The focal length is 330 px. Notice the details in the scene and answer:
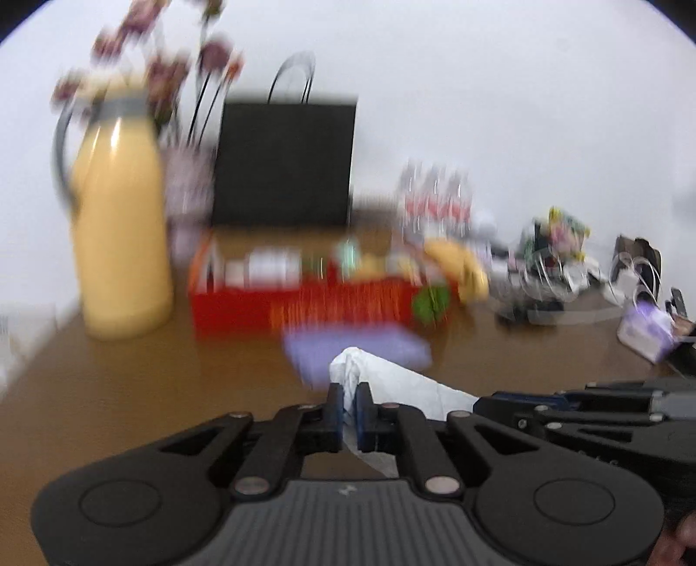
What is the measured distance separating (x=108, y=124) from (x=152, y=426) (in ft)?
1.087

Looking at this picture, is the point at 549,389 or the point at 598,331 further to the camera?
the point at 598,331

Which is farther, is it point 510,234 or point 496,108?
point 510,234

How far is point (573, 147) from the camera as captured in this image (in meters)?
0.705

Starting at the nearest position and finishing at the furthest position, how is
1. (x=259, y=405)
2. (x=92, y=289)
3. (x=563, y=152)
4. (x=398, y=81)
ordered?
1. (x=259, y=405)
2. (x=92, y=289)
3. (x=398, y=81)
4. (x=563, y=152)

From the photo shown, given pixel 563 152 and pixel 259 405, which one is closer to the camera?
pixel 259 405

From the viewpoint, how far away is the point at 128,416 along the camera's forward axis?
220mm

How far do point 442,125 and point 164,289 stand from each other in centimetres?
67.4

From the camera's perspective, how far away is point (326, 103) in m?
0.496

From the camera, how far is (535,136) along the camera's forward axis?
67.8 cm

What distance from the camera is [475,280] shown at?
18.65 inches

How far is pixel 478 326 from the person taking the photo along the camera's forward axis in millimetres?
438

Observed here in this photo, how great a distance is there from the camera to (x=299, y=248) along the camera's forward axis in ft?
1.765

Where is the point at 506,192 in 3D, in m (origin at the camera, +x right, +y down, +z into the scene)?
(0.422, -0.326, 0.744)

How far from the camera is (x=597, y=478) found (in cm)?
5.0

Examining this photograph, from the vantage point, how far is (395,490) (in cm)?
5.8

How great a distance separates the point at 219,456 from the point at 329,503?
32 millimetres

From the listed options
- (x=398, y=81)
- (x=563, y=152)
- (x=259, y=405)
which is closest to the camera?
(x=259, y=405)

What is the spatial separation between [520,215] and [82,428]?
38.94 inches

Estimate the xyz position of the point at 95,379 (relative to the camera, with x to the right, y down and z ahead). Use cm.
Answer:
(-25.8, 6.6, 25.0)

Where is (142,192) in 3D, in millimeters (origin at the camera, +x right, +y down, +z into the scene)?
(-241, -142, 300)

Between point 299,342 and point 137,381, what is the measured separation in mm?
177

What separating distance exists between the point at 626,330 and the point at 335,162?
62.7cm
